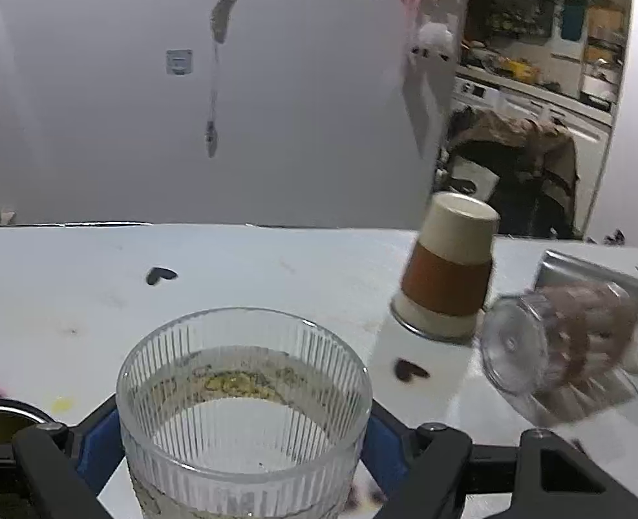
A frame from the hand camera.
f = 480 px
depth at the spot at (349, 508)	9 in
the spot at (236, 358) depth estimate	6 in
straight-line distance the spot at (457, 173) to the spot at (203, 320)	47 in
